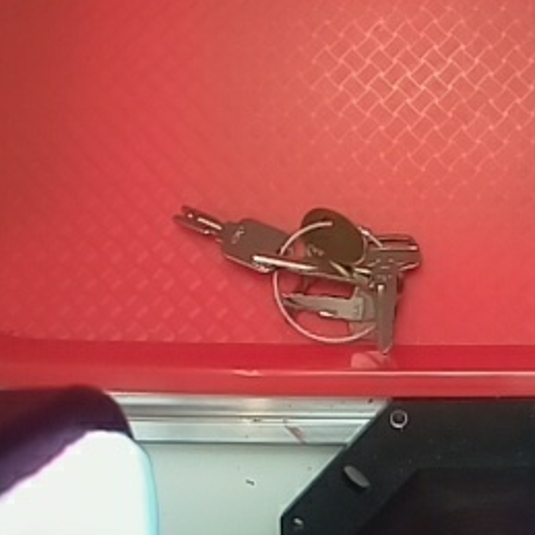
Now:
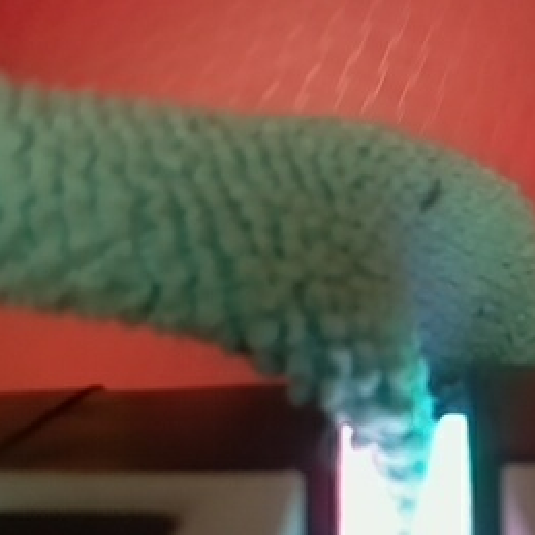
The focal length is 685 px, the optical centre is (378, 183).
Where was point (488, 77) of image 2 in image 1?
out of view
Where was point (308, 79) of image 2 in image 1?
out of view
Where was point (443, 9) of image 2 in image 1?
out of view
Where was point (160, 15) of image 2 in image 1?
out of view
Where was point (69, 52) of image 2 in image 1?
out of view
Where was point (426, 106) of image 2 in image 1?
out of view
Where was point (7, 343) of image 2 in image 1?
out of view
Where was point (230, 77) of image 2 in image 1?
out of view
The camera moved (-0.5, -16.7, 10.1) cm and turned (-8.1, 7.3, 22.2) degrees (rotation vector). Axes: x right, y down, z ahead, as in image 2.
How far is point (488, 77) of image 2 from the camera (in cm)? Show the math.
In image 1: out of view, so can't triangulate
Depth by eye ≈ 19.0 cm
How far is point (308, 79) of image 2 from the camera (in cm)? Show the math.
In image 1: out of view, so can't triangulate
Depth by eye ≈ 18.5 cm
